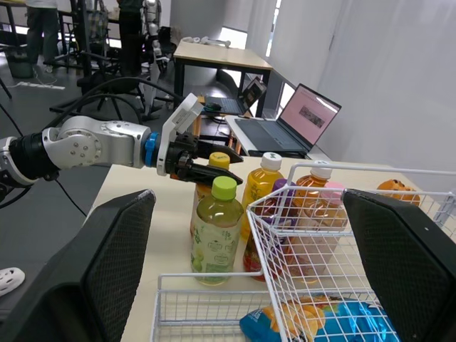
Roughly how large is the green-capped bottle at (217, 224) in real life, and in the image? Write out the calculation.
Actual size ≈ 13.5 cm
Edges: (211, 272), (224, 176)
Size in pixels = √((224 − 211)² + (272 − 176)²) = 97 px
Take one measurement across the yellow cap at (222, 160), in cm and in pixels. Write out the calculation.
Actual size ≈ 2.9 cm
Edges: (210, 157), (229, 162)
Size in pixels = √((229 − 210)² + (162 − 157)²) = 20 px
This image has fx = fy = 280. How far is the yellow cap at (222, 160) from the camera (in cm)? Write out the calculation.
Depth = focal length × actual size ÷ size in pixels = 280 × 2.9 ÷ 20 = 40.6 cm
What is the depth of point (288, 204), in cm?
37.0
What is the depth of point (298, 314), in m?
0.277
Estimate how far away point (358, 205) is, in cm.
9.4
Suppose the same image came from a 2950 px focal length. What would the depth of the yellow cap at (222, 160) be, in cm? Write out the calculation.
Depth = focal length × actual size ÷ size in pixels = 2950 × 2.9 ÷ 20 = 427.8 cm
